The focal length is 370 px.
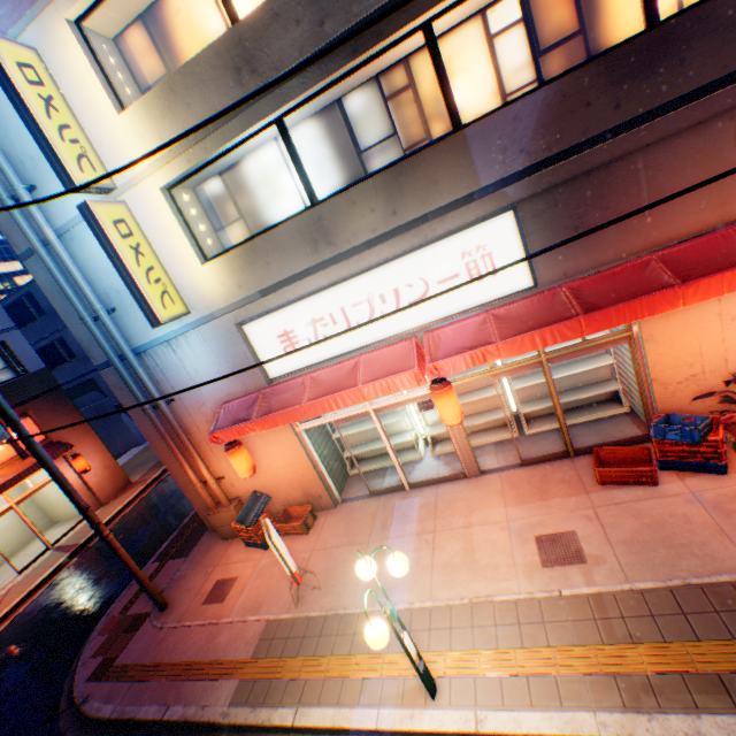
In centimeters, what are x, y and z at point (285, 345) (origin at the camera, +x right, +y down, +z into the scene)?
(-189, -51, 845)

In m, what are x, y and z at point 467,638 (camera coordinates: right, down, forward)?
(1.49, 4.06, 5.52)

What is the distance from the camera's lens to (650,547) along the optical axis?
562 cm

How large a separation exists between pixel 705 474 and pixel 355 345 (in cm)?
673

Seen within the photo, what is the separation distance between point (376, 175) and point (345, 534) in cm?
769

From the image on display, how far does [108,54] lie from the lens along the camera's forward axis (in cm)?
723

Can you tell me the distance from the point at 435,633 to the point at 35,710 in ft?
30.3

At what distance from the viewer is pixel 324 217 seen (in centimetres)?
693

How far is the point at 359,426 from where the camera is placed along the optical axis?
34.6ft

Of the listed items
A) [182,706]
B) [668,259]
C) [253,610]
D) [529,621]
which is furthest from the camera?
[253,610]

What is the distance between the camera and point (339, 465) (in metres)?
10.7

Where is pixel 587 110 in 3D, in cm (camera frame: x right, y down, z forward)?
(329, -386, 553)

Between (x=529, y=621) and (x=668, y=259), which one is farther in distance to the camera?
(x=668, y=259)

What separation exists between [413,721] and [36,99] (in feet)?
37.9

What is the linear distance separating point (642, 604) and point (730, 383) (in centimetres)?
401

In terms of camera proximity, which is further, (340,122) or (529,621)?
(340,122)

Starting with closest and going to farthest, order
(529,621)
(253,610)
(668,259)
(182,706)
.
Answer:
(529,621)
(668,259)
(182,706)
(253,610)

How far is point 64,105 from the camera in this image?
699cm

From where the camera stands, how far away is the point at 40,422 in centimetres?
1599

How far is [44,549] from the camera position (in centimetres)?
1559

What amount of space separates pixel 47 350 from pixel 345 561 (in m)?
27.2

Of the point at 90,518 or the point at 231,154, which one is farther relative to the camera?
the point at 90,518

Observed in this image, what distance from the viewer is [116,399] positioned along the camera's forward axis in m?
23.9
